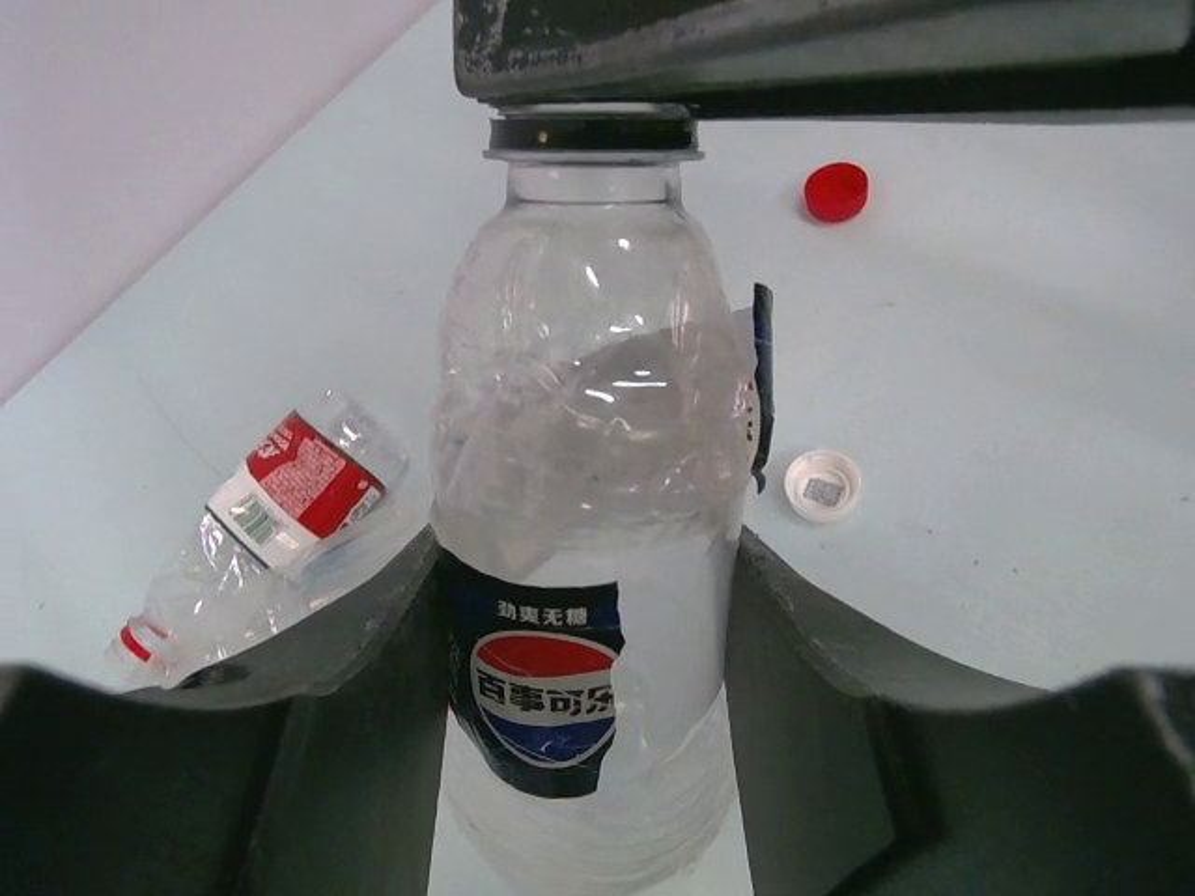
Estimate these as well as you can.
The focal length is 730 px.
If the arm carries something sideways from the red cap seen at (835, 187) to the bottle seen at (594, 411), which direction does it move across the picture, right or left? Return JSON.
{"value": "left"}

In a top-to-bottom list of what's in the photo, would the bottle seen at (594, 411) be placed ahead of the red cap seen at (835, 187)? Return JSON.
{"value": "no"}

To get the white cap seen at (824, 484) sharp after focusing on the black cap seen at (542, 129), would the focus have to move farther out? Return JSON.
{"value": "yes"}

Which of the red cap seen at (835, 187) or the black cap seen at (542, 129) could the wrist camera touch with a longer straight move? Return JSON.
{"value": "the red cap"}

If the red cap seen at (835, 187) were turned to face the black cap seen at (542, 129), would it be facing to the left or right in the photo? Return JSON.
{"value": "left"}

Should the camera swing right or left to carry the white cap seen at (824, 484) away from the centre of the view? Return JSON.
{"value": "left"}

